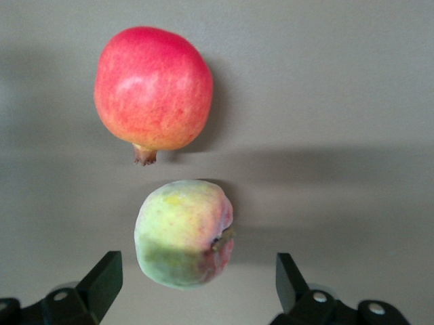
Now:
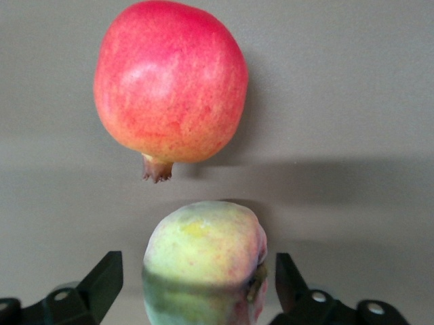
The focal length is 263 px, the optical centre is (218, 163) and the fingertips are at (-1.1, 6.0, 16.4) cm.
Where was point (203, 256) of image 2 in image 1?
[179, 219]
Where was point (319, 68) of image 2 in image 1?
[274, 73]
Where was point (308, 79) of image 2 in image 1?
[264, 82]
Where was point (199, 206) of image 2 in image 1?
[178, 183]
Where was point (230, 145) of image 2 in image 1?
[202, 135]
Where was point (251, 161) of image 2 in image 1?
[220, 148]
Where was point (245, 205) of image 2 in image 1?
[216, 183]
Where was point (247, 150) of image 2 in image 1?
[217, 139]
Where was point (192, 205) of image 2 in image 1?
[173, 183]
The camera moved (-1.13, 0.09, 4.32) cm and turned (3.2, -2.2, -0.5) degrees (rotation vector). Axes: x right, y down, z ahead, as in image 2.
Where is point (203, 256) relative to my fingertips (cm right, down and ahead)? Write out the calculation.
In image 1: (179, 219)
Lens distortion: small
Without the rotation = (179, 219) rotated by (-3.2, 2.2, 0.5) degrees = (188, 234)
Parallax in y = 234 - 256 = -22 px
Pixels from centre = 234 - 163 = 71 px
Depth = (focal length * move down - pixels from centre * move ahead) / parallax = (263 * 0.09 - 71 * 4.32) / (-22) = (23.67 - 306.72) / (-22) = -283.05 / (-22) = 12.9 cm
Right of the camera = (x - centre x) * depth / focal length = (203 - 218) * 12.9 / 263 = -0.7 cm
Down from the camera = (y - centre y) * depth / focal length = (256 - 163) * 12.9 / 263 = 4.6 cm
From the fingertips = (right, down, depth) - fingertips = (-0.7, 4.6, 12.9) - (-1.1, 6.0, 16.4) = (0.4, -1.4, -3.5) cm
Between the fingers? maybe
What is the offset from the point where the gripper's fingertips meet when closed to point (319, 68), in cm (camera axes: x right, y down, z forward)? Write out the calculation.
In image 1: (274, 73)
Lens distortion: small
Without the rotation = (274, 73) rotated by (-3.2, 2.2, 0.5) degrees = (284, 89)
Parallax in x = 284 - 319 = -35 px
Pixels from centre = 284 - 218 = 66 px
Depth = (focal length * move right - pixels from centre * move ahead) / parallax = (263 * (-1.13) - 66 * 4.32) / (-35) = (-297.19 - 285.12) / (-35) = -582.31 / (-35) = 16.6 cm
Right of the camera = (x - centre x) * depth / focal length = (319 - 218) * 16.6 / 263 = 6.4 cm
Down from the camera = (y - centre y) * depth / focal length = (68 - 163) * 16.6 / 263 = -6.0 cm
From the fingertips = (right, down, depth) - fingertips = (6.4, -6.0, 16.6) - (-1.1, 6.0, 16.4) = (7.5, -12.0, 0.2) cm
Between the fingers? no
